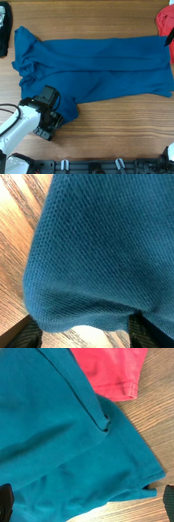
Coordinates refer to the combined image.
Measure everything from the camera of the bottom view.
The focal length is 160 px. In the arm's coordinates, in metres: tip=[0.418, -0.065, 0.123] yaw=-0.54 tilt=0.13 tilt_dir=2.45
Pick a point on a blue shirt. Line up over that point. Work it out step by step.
Blue shirt: pixel (69, 408)
Going straight down, the gripper lands at: (102, 432)
Gap right in the picture ≈ -0.041 m
Gap up in the picture ≈ 0.024 m
Picture right, in the arm's axes = (cos(yaw), sin(yaw)) = (cos(-0.54), sin(-0.54)) = (0.858, -0.514)
Picture up, in the arm's axes = (-sin(yaw), cos(yaw)) = (0.514, 0.858)
Move = gap right · picture right + gap up · picture up = -0.041 · (0.858, -0.514) + 0.024 · (0.514, 0.858) = (-0.023, 0.042) m
Goal = tip + move = (0.418, -0.065) + (-0.023, 0.042) = (0.395, -0.023) m
Length of the move = √((-0.023)² + 0.042²) = 0.048 m
Lined up before the move (within 0.02 m)? 0.048 ≥ 0.02, so no
